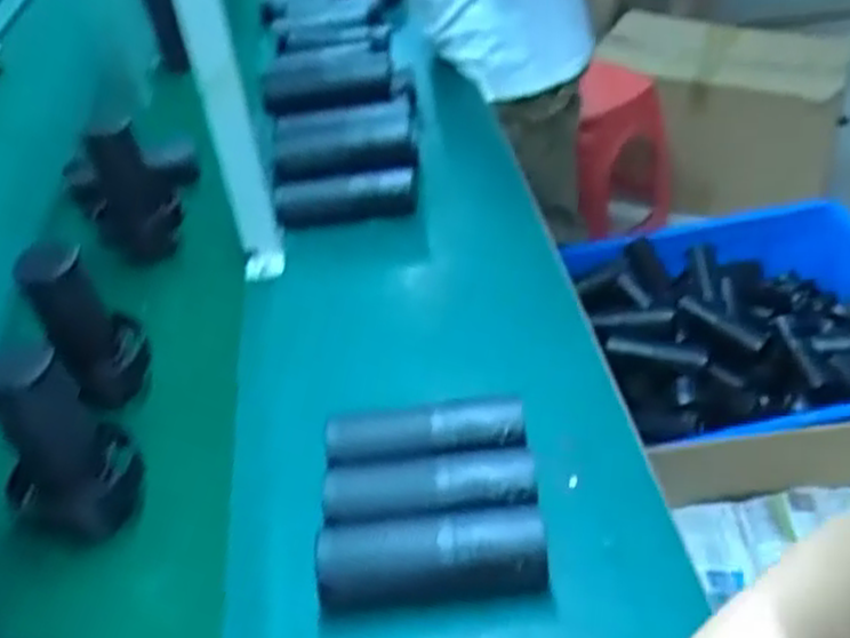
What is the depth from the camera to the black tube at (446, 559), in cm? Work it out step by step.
Edge pixels: (315, 571), (547, 547)
Physical size across the line of sight ≈ 16.9 cm
Apparent size = √((547 − 315)² + (571 − 547)²) = 233 px
Focal length ≈ 870 px
Depth = focal length × physical size ÷ apparent size = 870 × 16.9 ÷ 233 = 63.1 cm
